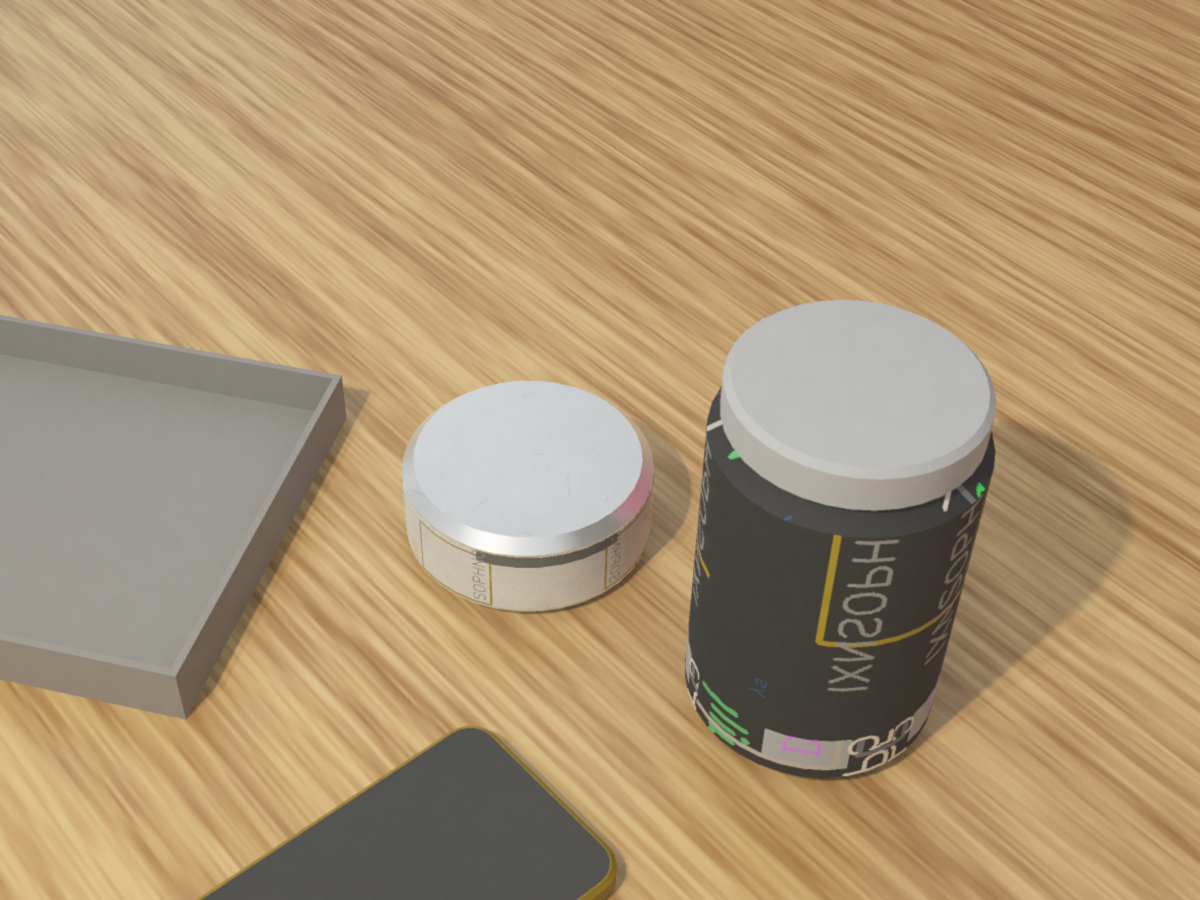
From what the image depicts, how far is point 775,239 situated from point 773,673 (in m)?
0.285

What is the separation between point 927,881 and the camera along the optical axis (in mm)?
469

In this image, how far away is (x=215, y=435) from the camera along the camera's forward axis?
0.596m

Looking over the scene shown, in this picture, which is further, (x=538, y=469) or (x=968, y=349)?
(x=538, y=469)

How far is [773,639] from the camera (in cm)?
45.2

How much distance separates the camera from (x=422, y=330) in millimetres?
648

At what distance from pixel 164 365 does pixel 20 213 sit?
5.67 inches

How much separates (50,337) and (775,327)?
1.005 feet

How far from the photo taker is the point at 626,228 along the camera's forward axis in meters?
0.703

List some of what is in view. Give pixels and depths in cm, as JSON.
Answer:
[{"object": "can", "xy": [528, 495], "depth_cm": 53.2}]

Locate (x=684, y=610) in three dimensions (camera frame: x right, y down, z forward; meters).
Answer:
(0.028, 0.054, 0.543)

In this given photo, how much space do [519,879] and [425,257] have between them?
0.308 meters

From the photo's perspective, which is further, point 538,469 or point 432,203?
point 432,203

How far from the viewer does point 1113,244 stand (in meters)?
0.702

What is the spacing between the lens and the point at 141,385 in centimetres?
61.6

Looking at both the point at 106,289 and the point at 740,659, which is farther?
the point at 106,289

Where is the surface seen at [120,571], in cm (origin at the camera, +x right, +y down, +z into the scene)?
(-16.2, 4.1, 54.6)

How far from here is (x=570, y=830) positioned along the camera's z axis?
47.0 centimetres
